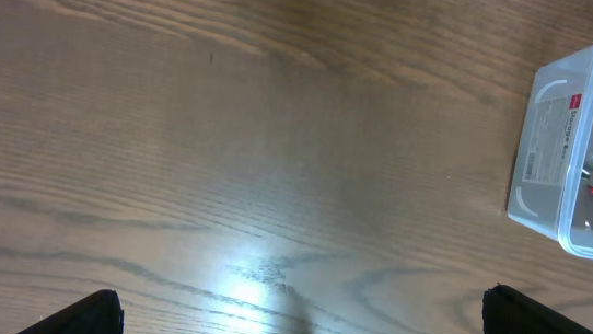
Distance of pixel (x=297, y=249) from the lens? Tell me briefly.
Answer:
Approximately 0.37 meters.
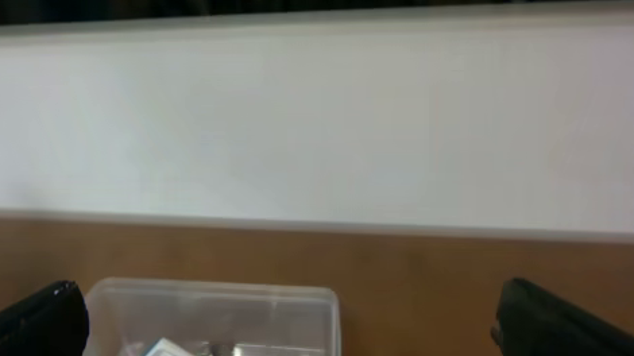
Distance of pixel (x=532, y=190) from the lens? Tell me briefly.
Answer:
Approximately 0.78 meters.
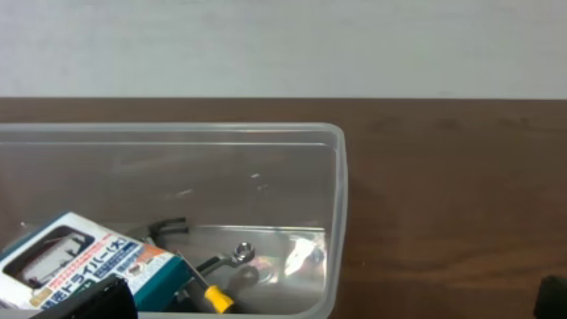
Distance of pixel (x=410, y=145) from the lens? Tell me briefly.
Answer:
Approximately 0.49 meters.
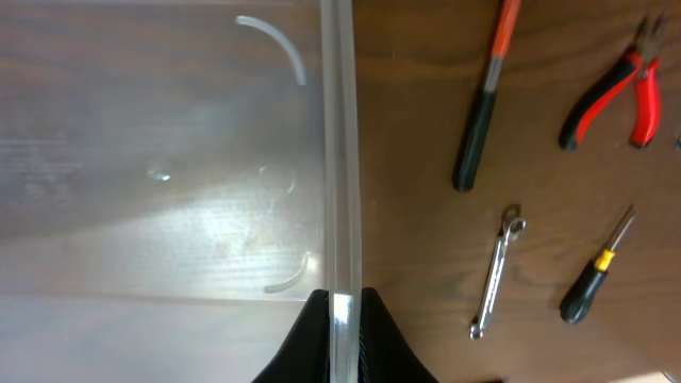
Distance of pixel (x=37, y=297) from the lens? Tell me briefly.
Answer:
Approximately 0.26 meters.
